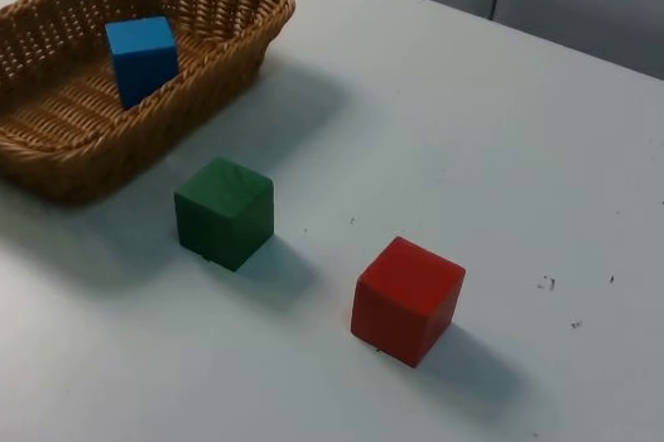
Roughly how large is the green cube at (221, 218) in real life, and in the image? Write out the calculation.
Actual span ≈ 6.9 cm
Edge pixels: (204, 258), (244, 167)
Apparent span = sqrt((244 - 204)^2 + (258 - 167)^2) = 99 px
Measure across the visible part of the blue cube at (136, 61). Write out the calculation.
Actual span ≈ 5.2 cm
Edge pixels: (112, 66), (176, 53)
Apparent span = sqrt((176 - 112)^2 + (66 - 53)^2) = 65 px
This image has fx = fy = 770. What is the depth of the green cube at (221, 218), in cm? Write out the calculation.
Distance = focal length * actual span / apparent span = 770 * 6.9 / 99 = 53.7 cm
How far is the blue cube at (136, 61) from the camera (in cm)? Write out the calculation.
Distance = focal length * actual span / apparent span = 770 * 5.2 / 65 = 61.6 cm
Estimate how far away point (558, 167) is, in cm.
61.3
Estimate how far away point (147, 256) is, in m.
0.55
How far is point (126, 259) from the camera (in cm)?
54.6
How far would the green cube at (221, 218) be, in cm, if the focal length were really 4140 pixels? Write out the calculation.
Distance = focal length * actual span / apparent span = 4140 * 6.9 / 99 = 288.5 cm
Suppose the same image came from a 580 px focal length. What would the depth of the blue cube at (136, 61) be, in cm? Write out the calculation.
Distance = focal length * actual span / apparent span = 580 * 5.2 / 65 = 46.4 cm
